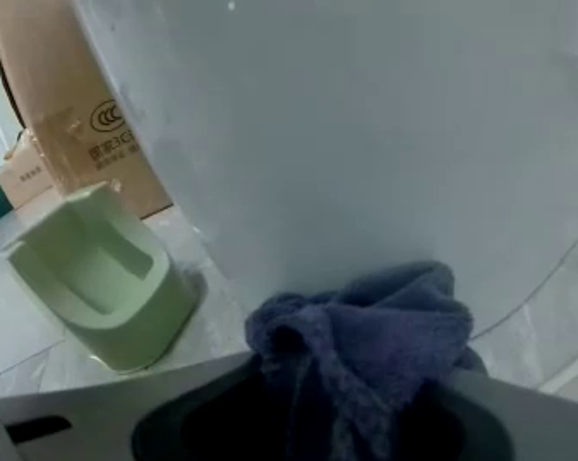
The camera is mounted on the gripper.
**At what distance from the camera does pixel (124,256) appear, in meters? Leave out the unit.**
0.214

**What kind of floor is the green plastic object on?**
It's on a pale grey tiled floor.

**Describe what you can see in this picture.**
A dark blue cloth is bunched up at the gripper against a large, smooth, pale surface, with a light green plastic object and brown cardboard boxes off to the left.

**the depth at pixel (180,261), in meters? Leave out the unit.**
0.279

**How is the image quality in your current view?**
The image is rather soft and a little dim, with a cool tint.

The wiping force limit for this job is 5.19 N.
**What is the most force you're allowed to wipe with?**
5.19 N

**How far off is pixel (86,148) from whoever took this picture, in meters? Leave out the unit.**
0.345

